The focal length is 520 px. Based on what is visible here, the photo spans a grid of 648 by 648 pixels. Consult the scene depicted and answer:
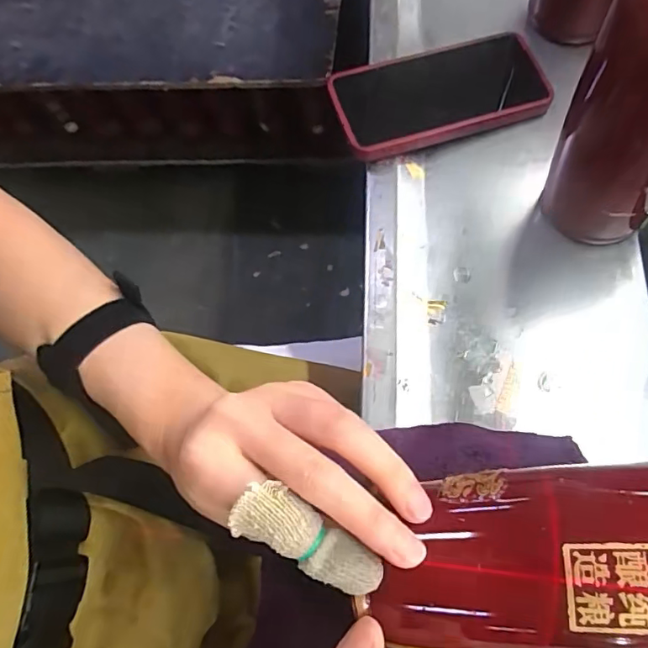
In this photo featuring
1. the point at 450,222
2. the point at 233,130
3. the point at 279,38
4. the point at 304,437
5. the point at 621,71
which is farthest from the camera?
the point at 233,130

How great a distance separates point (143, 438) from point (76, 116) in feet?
3.837

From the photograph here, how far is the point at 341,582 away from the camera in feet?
0.653

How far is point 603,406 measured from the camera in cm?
31.5

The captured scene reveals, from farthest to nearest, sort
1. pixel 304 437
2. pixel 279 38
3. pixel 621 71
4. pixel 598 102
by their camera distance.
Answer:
pixel 279 38, pixel 598 102, pixel 621 71, pixel 304 437

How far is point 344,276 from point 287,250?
150mm

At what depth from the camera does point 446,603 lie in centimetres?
20.3

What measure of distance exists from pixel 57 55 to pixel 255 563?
113.1 centimetres

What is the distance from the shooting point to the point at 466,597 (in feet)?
0.655

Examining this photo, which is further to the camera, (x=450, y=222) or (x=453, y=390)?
(x=450, y=222)

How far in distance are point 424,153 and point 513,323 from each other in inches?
6.15

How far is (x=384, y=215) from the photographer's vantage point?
1.296ft

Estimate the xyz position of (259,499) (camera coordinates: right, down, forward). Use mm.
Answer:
(-24, 69, 199)

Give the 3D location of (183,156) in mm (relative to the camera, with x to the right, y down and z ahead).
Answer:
(-306, -370, 1278)

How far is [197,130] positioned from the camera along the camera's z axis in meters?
1.233

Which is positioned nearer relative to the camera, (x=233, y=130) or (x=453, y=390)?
(x=453, y=390)

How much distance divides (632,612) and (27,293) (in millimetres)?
338

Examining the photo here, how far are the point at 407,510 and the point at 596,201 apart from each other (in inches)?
9.89

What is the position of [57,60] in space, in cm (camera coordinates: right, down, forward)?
(-50.6, -50.1, 115.0)

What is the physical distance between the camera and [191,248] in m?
1.292

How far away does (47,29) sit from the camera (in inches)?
46.96

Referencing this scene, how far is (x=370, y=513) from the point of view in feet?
0.643

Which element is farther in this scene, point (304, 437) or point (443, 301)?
point (443, 301)
